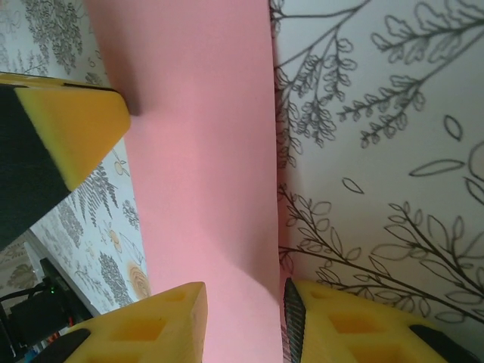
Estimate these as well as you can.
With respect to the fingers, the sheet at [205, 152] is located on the left.
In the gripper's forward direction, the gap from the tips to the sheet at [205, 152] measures 3.0 centimetres.
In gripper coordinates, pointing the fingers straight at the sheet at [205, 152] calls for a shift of 1.5 centimetres to the left and 3.7 centimetres up.
